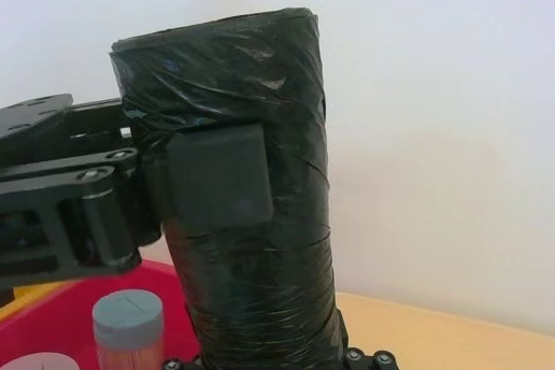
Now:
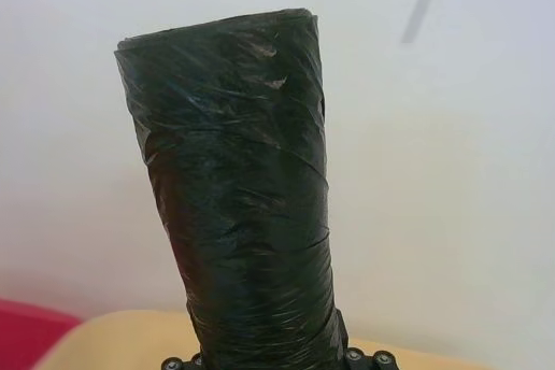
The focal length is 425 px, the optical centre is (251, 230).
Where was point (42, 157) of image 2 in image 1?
hidden
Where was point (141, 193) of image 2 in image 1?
hidden
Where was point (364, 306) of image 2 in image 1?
[537, 296]
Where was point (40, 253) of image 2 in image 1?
hidden
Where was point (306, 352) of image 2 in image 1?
on the gripper
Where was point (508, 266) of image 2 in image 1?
out of view
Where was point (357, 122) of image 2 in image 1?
[547, 98]
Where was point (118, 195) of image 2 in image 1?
hidden
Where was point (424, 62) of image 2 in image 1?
out of view
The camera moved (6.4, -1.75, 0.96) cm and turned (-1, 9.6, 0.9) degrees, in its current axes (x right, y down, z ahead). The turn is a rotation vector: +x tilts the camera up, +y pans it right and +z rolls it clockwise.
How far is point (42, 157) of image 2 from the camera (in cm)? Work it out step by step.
Same point in image 1: hidden, so can't triangulate
Depth by eye ≈ 32.5 cm
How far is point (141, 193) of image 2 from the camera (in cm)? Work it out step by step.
Same point in image 1: hidden, so can't triangulate
Depth by eye ≈ 31.5 cm
